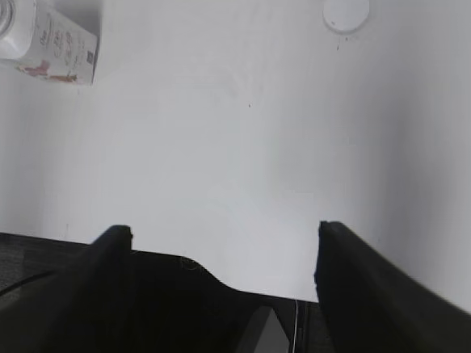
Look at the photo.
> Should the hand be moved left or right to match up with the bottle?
Left
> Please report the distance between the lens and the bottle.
Approximately 31.3cm
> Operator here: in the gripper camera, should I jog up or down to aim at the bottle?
Up
